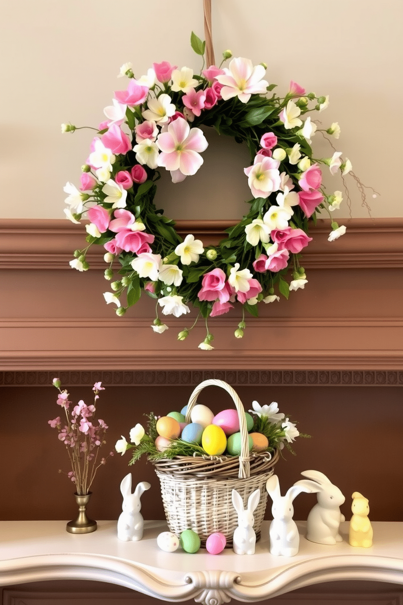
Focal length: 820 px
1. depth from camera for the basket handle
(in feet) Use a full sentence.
The basket handle lies at roughly 5.7 feet from the camera.
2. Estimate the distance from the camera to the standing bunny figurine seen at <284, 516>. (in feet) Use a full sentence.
In this image, the depth of the standing bunny figurine seen at <284, 516> is roughly 5.7 feet.
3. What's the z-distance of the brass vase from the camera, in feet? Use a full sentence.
Seen from the camera, the brass vase lies at a depth of 6.2 feet.
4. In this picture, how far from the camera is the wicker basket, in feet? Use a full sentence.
The wicker basket appears at a camera distance of 5.7 feet.
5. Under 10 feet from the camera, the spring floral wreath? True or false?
True.
